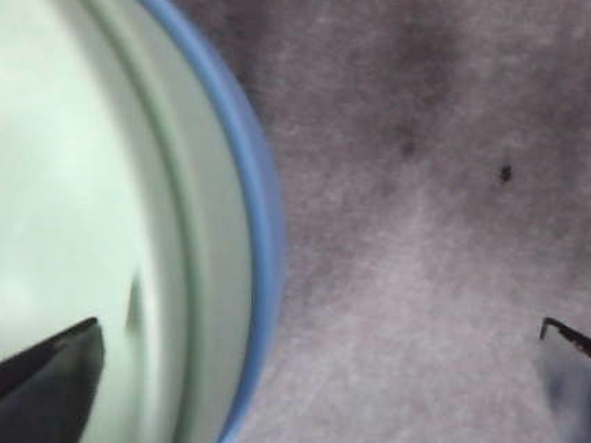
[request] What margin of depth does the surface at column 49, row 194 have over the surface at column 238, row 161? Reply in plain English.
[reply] Behind the surface at column 238, row 161, at a greater camera distance, sits the surface at column 49, row 194, by 59 millimeters.
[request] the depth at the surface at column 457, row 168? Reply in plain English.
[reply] The distance from the camera to the surface at column 457, row 168 is 150 millimeters.
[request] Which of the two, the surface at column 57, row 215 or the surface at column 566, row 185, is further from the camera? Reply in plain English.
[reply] From the camera's viewpoint, the farther of the surface at column 57, row 215 and the surface at column 566, row 185 is the surface at column 57, row 215.
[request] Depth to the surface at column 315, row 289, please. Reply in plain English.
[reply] In camera coordinates, the surface at column 315, row 289 has a depth of 167 millimeters.
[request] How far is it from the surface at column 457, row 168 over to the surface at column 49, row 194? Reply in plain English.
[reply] Straight-line distance, the surface at column 457, row 168 to the surface at column 49, row 194: 104 millimeters.
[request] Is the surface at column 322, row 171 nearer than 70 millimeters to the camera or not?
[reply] No.
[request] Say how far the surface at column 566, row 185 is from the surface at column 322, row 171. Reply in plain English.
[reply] The distance separating the surface at column 566, row 185 and the surface at column 322, row 171 is roughly 59 millimeters.
